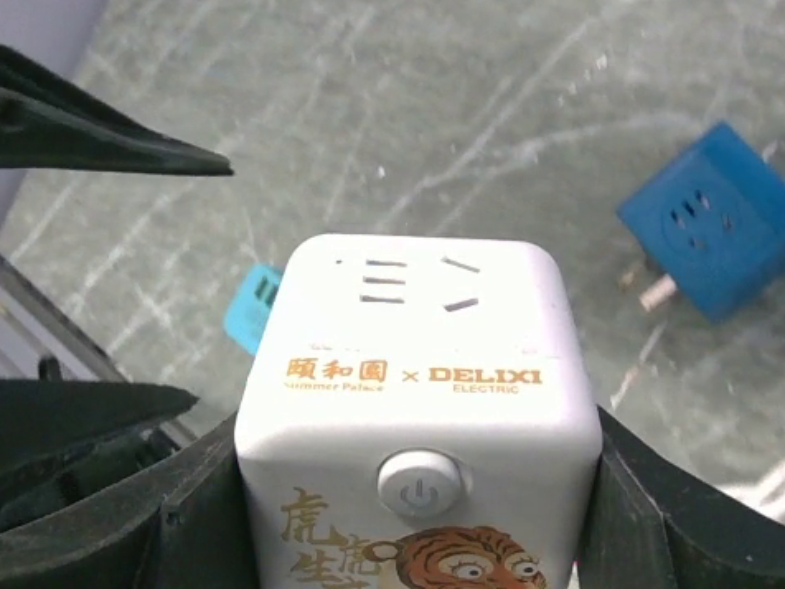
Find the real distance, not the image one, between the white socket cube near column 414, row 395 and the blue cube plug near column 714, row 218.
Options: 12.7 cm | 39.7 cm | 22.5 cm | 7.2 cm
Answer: 22.5 cm
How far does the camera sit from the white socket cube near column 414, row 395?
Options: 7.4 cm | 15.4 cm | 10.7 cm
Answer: 10.7 cm
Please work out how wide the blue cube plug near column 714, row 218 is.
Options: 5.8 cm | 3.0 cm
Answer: 5.8 cm
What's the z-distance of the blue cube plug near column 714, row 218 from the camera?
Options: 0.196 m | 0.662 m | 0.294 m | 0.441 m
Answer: 0.294 m
